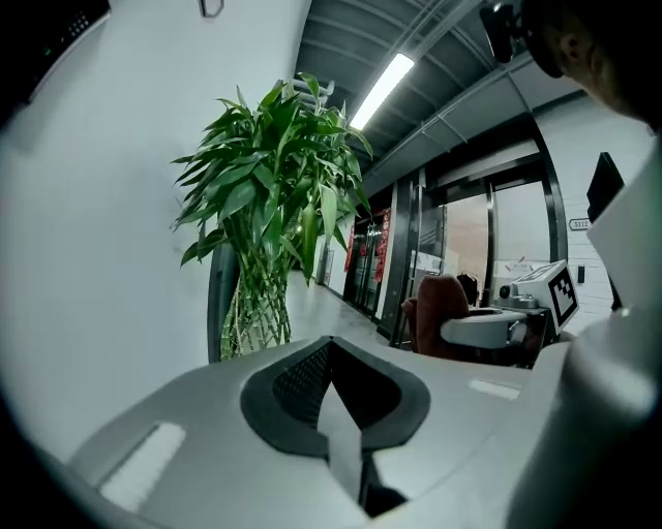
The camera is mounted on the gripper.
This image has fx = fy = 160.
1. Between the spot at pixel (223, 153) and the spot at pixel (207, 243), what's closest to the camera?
The spot at pixel (223, 153)
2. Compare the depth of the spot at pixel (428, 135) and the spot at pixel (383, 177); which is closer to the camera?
The spot at pixel (428, 135)
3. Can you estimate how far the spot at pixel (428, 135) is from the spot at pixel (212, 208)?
2503 mm
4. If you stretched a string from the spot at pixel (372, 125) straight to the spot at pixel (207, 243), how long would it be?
2719 mm
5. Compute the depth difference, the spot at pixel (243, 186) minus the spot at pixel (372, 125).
-1607 mm
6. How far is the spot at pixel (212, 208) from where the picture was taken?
312 mm
